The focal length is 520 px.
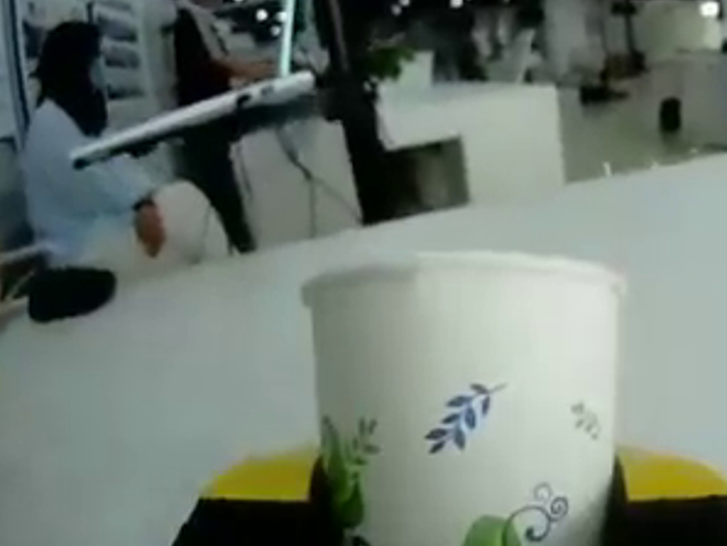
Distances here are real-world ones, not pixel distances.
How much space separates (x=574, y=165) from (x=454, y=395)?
3.85 meters

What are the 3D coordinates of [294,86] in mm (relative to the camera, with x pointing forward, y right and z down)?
(484, -72, -179)

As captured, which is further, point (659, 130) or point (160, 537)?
point (659, 130)

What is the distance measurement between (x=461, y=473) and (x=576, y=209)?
369 millimetres

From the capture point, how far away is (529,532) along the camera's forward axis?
0.238 ft

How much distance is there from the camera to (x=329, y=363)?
0.09 meters

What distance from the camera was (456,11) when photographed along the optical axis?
170.96 inches

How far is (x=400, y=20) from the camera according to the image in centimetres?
441.2

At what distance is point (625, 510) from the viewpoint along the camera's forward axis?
0.244 ft

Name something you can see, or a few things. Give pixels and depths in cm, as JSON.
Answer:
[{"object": "white paper cup", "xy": [466, 473], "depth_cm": 7.4}]

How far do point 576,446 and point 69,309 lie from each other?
1.439 ft

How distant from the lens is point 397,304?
0.08 m

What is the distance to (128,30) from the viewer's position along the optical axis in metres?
3.51

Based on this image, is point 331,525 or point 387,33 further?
point 387,33

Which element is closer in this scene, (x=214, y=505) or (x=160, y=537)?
(x=214, y=505)

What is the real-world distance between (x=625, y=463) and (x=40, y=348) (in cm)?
40.5

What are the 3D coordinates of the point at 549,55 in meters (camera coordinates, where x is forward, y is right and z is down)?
(4.379, 1.716, -2.075)

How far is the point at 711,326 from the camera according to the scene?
19.9 centimetres
